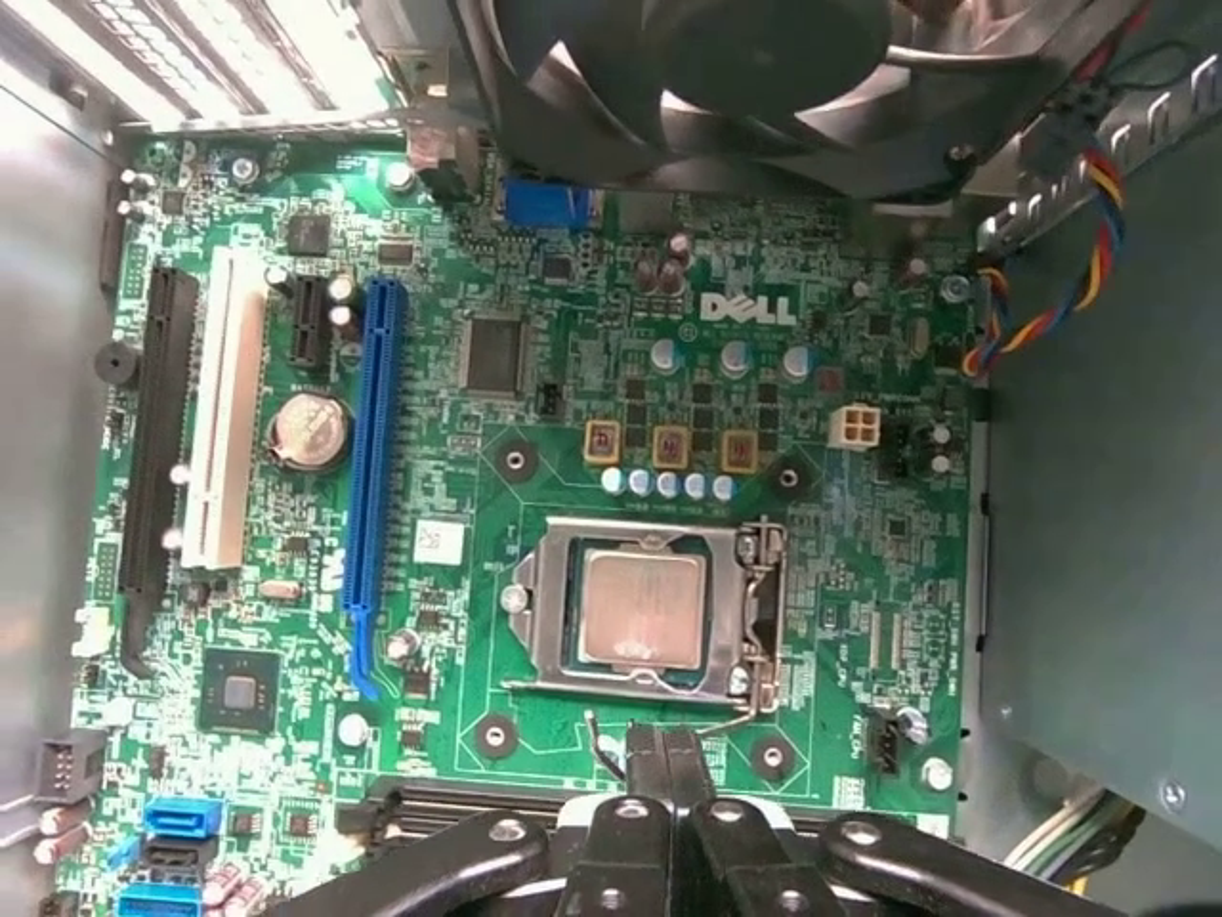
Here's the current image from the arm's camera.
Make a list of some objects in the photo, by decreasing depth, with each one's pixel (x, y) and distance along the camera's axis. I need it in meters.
green motherboard: [514, 469], 0.208 m
multicolored wire cable: [1003, 337], 0.197 m
black cooling fan: [877, 100], 0.145 m

